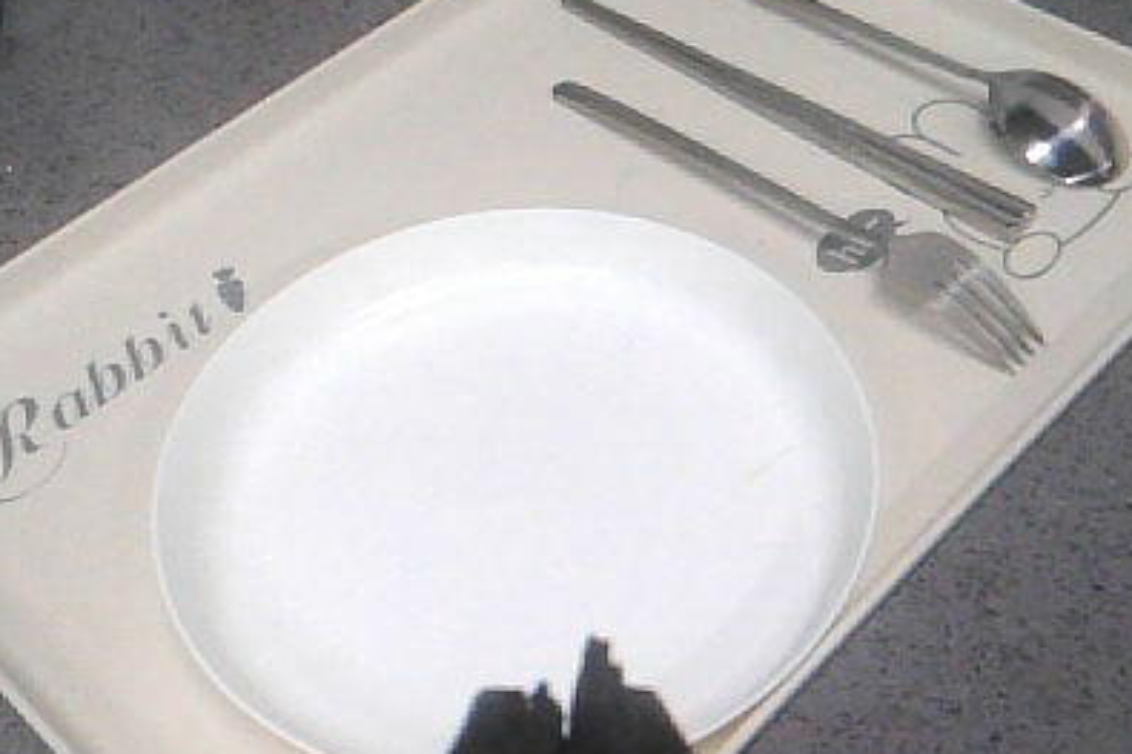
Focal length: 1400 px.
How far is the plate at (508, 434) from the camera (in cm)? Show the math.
Real size ≈ 18.2 cm
Edges: (157, 543), (873, 431)
Size in pixels = √((873 - 157)² + (543 - 431)²) = 725 px
Distance from the camera = focal length · real size / size in pixels = 1400 · 18.2 / 725 = 35.1 cm
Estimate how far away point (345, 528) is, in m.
0.367
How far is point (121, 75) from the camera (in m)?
0.501
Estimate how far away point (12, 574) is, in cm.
36.8
